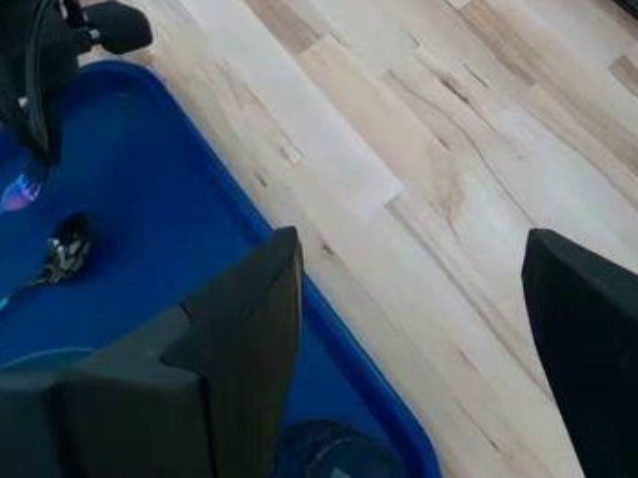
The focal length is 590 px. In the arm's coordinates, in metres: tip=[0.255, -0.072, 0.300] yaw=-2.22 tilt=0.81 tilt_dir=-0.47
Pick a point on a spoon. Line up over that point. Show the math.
Spoon: at (22, 189)
Where the gripper would land: (463, 385)
Error right in the picture ≈ -0.330 m
Error up in the picture ≈ 0.140 m
Picture right, in the arm's axes = (cos(yaw), sin(yaw)) = (cos(-2.22), sin(-2.22)) = (-0.605, -0.797)
Picture up, in the arm's axes = (-sin(yaw), cos(yaw)) = (0.797, -0.605)
Move = error right × picture right + error up × picture up = -0.330 × (-0.605, -0.797) + 0.140 × (0.797, -0.605) = (0.311, 0.178) m
Target = tip + move = (0.255, -0.072) + (0.311, 0.178) = (0.566, 0.106) m
Distance to move = √(0.311² + 0.178²) = 0.358 m
Lined up already (within 0.02 m)? 0.358 ≥ 0.02, so no
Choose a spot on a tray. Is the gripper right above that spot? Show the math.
Tray: at (140, 173)
Where the gripper would land: (463, 385)
Error right in the picture ≈ -0.249 m
Error up in the picture ≈ 0.161 m
Picture right, in the arm's axes = (cos(yaw), sin(yaw)) = (cos(-2.22), sin(-2.22)) = (-0.605, -0.797)
Picture up, in the arm's axes = (-sin(yaw), cos(yaw)) = (0.797, -0.605)
Move = error right × picture right + error up × picture up = -0.249 × (-0.605, -0.797) + 0.161 × (0.797, -0.605) = (0.279, 0.101) m
Target = tip + move = (0.255, -0.072) + (0.279, 0.101) = (0.534, 0.029) m
Distance to move = √(0.279² + 0.101²) = 0.297 m
Lined up (within 0.02 m)? 0.297 ≥ 0.02, so no
